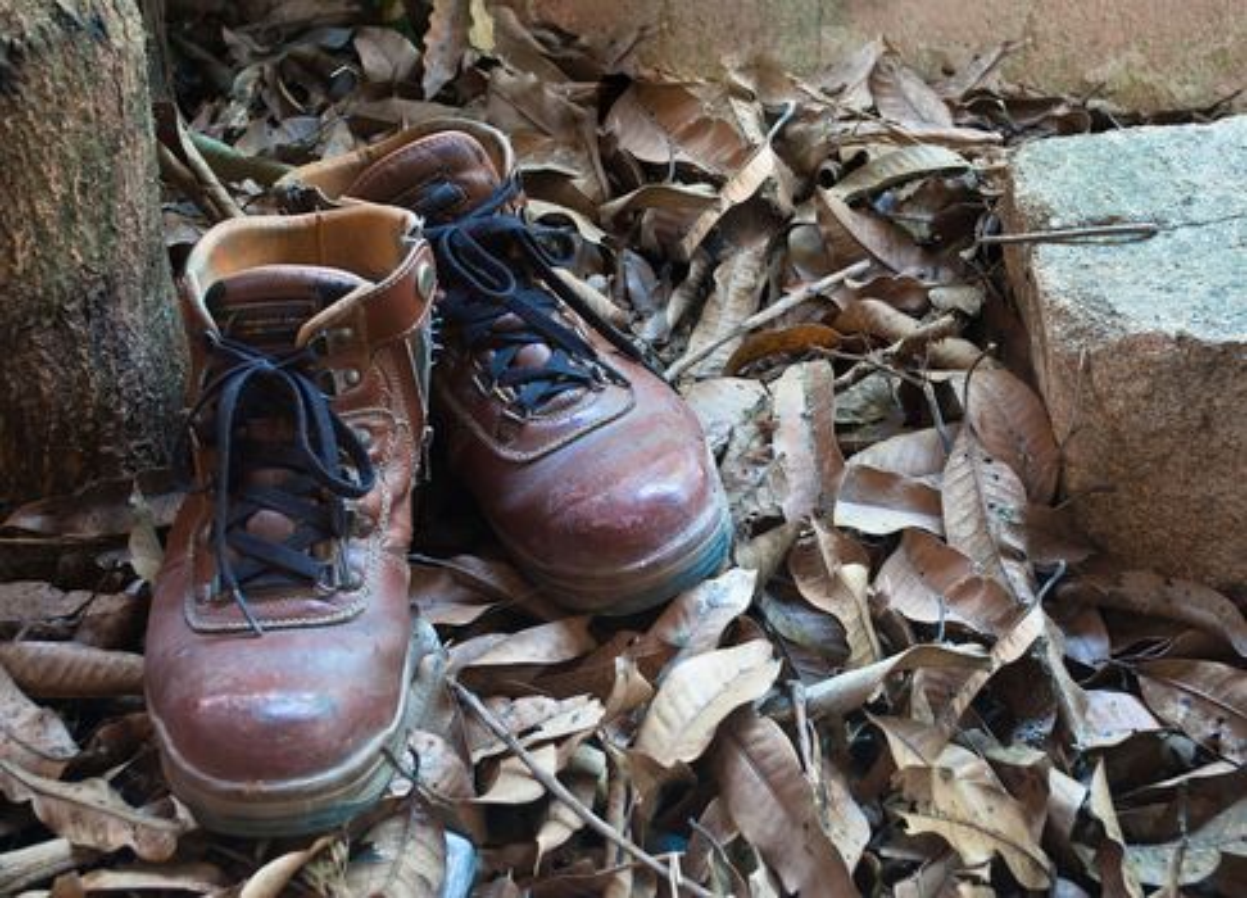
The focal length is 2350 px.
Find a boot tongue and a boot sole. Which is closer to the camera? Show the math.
Boot tongue: at (273, 334), depth ≈ 96.7 cm
Boot sole: at (304, 794), depth ≈ 87.7 cm
Compare the depths: 87.7 < 96.7
Closer: boot sole
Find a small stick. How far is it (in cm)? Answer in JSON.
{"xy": [765, 316], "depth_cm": 120.2}
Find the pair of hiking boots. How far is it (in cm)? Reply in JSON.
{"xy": [357, 455], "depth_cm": 96.2}
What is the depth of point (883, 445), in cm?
112.8
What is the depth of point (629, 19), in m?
1.44
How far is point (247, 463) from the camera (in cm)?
96.1
